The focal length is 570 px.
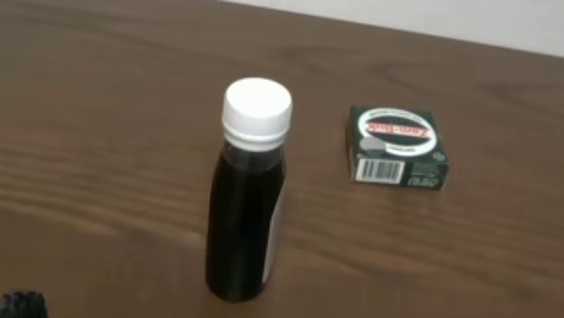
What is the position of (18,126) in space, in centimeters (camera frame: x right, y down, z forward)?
(-17.8, -2.3, 39.5)

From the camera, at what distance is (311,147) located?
16.30 inches

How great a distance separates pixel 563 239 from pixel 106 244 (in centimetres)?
28.2

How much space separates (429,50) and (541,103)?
122 mm

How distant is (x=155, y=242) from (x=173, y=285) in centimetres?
3.2

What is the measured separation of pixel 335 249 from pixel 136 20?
321mm

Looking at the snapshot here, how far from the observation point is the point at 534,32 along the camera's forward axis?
583mm

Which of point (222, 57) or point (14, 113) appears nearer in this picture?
point (14, 113)

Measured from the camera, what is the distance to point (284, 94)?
25.3cm

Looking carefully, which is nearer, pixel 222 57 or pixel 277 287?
pixel 277 287

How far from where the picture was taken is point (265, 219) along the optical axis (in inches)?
10.67

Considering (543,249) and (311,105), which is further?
(311,105)

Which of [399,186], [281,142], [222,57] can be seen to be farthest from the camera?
[222,57]

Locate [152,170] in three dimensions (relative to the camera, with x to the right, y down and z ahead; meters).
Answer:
(-0.083, 0.007, 0.375)

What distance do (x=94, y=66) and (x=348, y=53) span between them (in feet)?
0.750

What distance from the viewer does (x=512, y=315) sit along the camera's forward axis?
314mm

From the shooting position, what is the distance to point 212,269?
0.965ft

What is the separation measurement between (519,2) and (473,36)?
56 millimetres

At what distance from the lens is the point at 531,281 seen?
335 mm

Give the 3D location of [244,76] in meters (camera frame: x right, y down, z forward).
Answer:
(-0.032, -0.070, 0.483)

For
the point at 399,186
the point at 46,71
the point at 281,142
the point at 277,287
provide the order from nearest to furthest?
the point at 281,142
the point at 277,287
the point at 399,186
the point at 46,71

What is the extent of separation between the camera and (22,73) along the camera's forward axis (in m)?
0.448

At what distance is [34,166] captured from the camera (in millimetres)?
365
